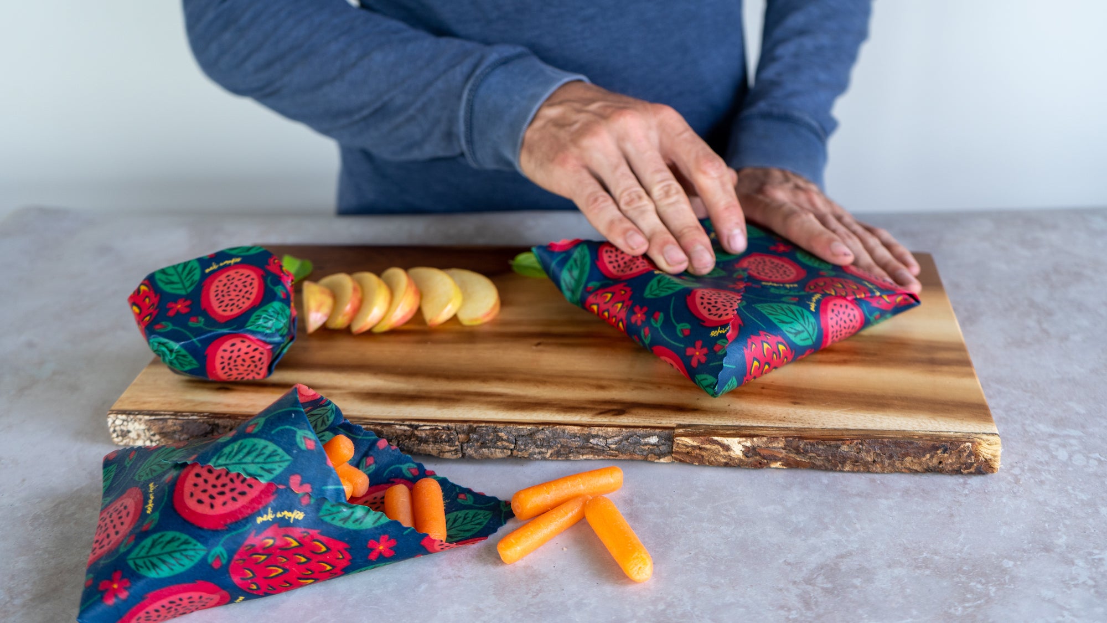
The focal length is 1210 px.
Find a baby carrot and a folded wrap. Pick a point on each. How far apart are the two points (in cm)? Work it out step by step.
Baby carrot: at (564, 490), depth: about 61.3 cm
Folded wrap: at (723, 304), depth: about 66.5 cm
Offset across the image: about 12.9 cm
Depth offset = 66.5 - 61.3 = 5.2 cm
Distance = sqrt(offset across the image^2 + depth offset^2) = sqrt(12.9^2 + 5.2^2) = 13.9 cm
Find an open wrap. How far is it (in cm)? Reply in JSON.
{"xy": [257, 514], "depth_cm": 54.5}
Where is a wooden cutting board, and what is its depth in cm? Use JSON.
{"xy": [605, 386], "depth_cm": 67.3}
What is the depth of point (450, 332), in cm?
74.2
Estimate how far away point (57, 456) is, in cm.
66.6
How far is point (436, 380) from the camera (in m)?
0.69
